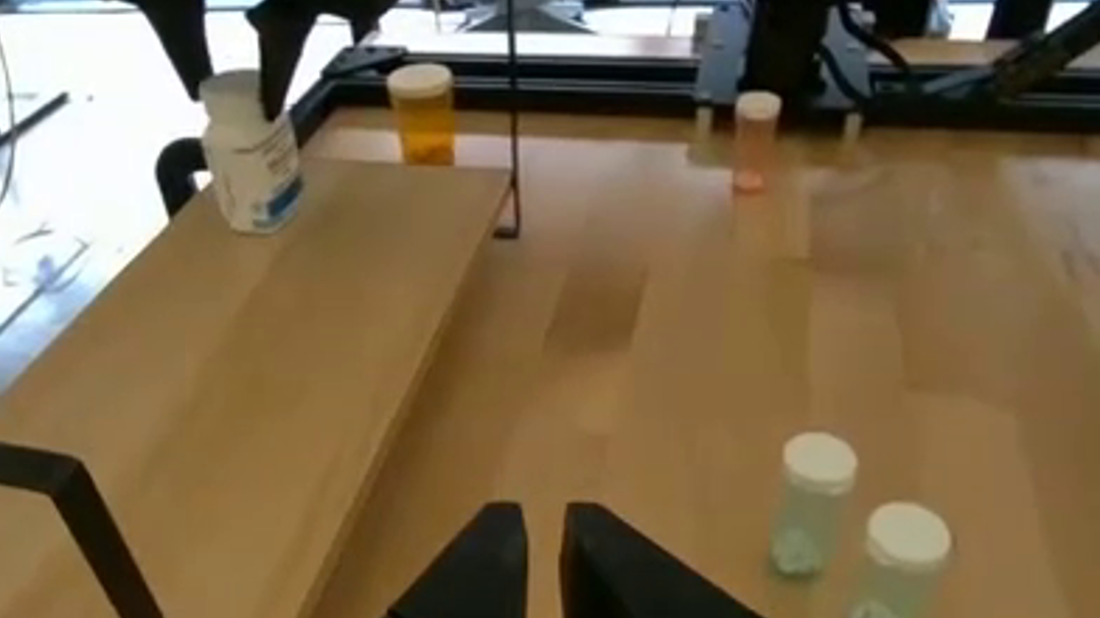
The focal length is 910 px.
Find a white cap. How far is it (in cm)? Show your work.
Pixel: (907, 529)
Edges: (868, 537), (949, 537)
Span in pixels = 949 - 868 = 81 px
Physical span ≈ 2.7 cm
Depth = focal length · physical span / span in pixels = 910 · 2.7 / 81 = 30.3 cm
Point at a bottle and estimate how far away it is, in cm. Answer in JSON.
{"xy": [820, 456], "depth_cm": 34.1}
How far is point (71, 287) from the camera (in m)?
2.292
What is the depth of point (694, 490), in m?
0.416
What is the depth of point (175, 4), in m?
0.448
